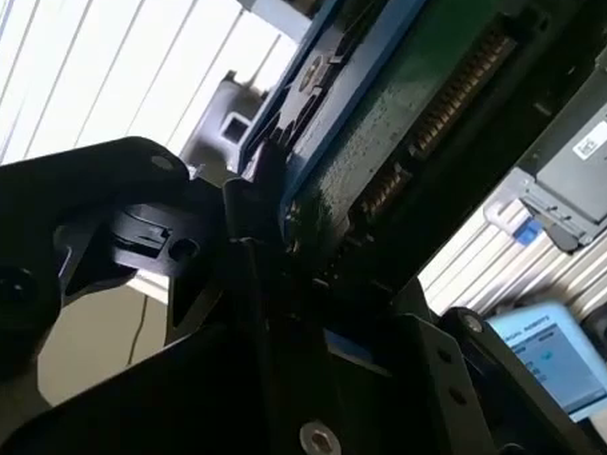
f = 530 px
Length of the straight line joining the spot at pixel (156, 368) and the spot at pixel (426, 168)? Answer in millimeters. 57
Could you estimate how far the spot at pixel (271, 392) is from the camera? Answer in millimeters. 71
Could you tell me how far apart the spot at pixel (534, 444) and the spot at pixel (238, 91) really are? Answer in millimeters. 450
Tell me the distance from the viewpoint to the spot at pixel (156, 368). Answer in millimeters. 75
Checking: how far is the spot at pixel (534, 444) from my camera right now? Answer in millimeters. 99
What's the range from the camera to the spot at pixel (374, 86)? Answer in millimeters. 114
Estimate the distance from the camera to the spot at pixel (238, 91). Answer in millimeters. 502
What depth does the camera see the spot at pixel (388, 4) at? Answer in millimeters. 119
